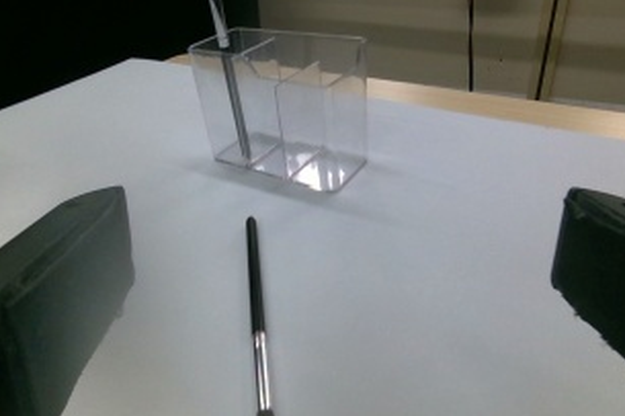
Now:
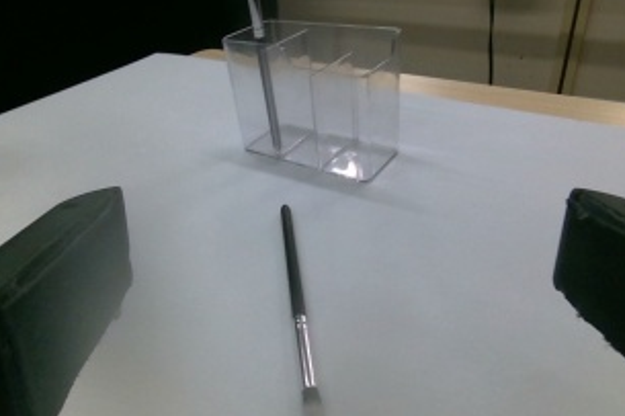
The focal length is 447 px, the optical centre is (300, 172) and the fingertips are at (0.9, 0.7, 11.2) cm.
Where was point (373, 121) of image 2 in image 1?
[341, 130]
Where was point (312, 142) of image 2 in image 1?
[280, 151]
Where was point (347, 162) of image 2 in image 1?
[315, 172]
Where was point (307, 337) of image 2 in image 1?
[266, 356]
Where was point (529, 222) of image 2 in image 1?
[499, 232]
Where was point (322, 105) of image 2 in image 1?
[289, 114]
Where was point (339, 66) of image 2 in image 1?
[304, 76]
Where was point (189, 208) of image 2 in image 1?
[155, 220]
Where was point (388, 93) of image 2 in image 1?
[354, 102]
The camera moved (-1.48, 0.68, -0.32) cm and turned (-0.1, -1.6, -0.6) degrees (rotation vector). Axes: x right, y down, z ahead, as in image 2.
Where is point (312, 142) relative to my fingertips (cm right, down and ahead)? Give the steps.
Match in image 1: (280, 151)
Lens distortion: small
Corrected for the turn = (280, 151) rotated by (0.1, 1.6, 0.6) degrees = (293, 150)
Disparity in x = 293 - 312 = -19 px
Pixels from centre = 293 - 300 = -7 px
Depth = (focal length * move right - pixels from centre * move ahead) / disparity = (447 * (-1.48) - (-7) * (-0.32)) / (-19) = (-661.56 - 2.24) / (-19) = -663.8 / (-19) = 34.9 cm
Right of the camera = (x - centre x) * depth / focal length = (312 - 300) * 34.9 / 447 = 0.9 cm
Down from the camera = (y - centre y) * depth / focal length = (142 - 172) * 34.9 / 447 = -2.3 cm
From the fingertips = (right, down, depth) - fingertips = (0.9, -2.3, 34.9) - (0.9, 0.7, 11.2) = (0.0, -3.0, 23.7) cm
Between the fingers? no
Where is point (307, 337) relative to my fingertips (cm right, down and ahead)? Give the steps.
Match in image 1: (266, 356)
Lens distortion: small
Corrected for the turn = (266, 356) rotated by (0.1, 1.6, 0.6) degrees = (277, 354)
Disparity in x = 277 - 307 = -30 px
Pixels from centre = 277 - 300 = -23 px
Depth = (focal length * move right - pixels from centre * move ahead) / disparity = (447 * (-1.48) - (-23) * (-0.32)) / (-30) = (-661.56 - 7.36) / (-30) = -668.92 / (-30) = 22.3 cm
Right of the camera = (x - centre x) * depth / focal length = (307 - 300) * 22.3 / 447 = 0.3 cm
Down from the camera = (y - centre y) * depth / focal length = (337 - 172) * 22.3 / 447 = 8.2 cm
From the fingertips = (right, down, depth) - fingertips = (0.3, 8.2, 22.3) - (0.9, 0.7, 11.2) = (-0.6, 7.5, 11.1) cm
Between the fingers? no
